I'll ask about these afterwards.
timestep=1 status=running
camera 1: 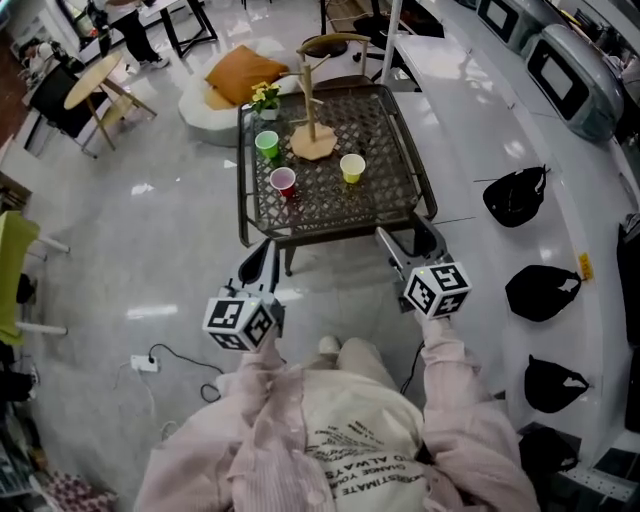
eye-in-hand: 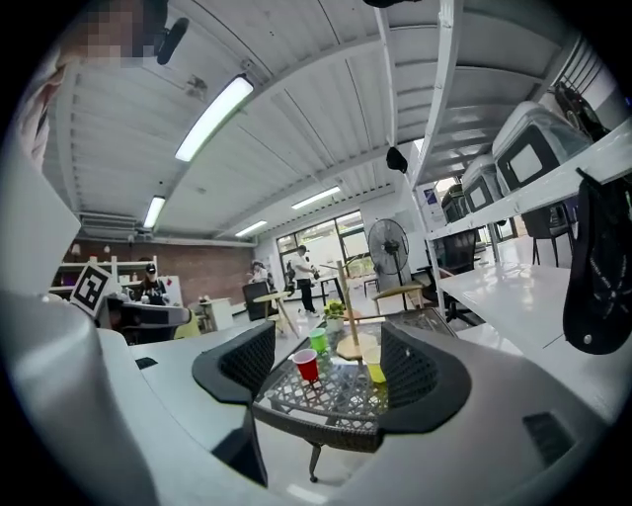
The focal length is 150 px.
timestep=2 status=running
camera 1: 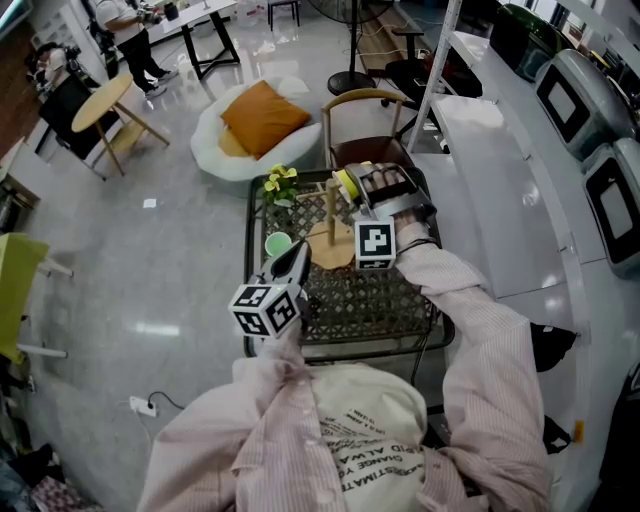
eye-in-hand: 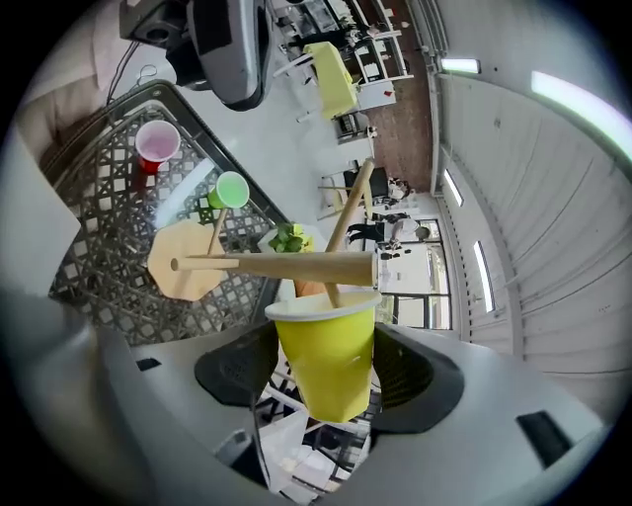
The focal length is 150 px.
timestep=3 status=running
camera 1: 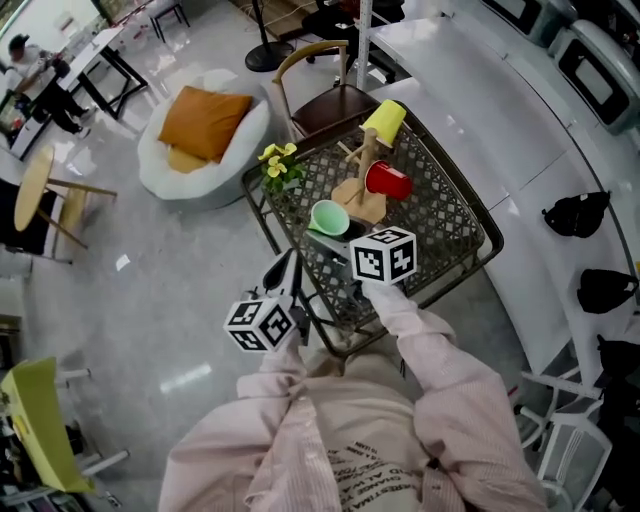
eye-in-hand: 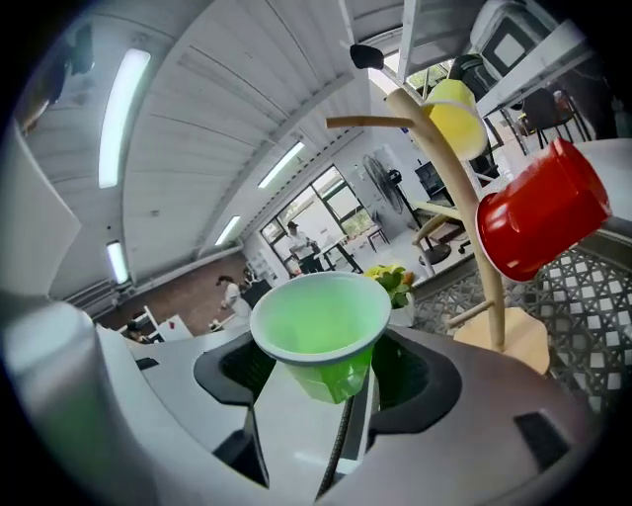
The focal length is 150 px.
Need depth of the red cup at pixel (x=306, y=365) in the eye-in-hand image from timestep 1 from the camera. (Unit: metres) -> Roughly 0.36 meters from the viewpoint.
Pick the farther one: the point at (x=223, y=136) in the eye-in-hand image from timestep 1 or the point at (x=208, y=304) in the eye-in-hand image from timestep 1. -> The point at (x=208, y=304) in the eye-in-hand image from timestep 1 is more distant.
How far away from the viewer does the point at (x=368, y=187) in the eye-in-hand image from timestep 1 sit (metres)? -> Maybe 3.99 meters.
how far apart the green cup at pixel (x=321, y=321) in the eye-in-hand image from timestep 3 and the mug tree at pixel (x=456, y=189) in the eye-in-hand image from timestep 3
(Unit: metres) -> 0.15 meters or so.
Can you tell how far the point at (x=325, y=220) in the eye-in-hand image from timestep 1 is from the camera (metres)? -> Looks like 4.85 meters.
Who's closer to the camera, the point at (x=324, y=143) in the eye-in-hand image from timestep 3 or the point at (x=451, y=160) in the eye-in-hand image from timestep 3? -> Should be the point at (x=451, y=160) in the eye-in-hand image from timestep 3.
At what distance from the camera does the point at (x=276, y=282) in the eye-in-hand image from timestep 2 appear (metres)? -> Estimated at 0.47 meters.
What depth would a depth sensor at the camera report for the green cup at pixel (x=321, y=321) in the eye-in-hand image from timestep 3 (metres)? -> That's 0.10 meters.
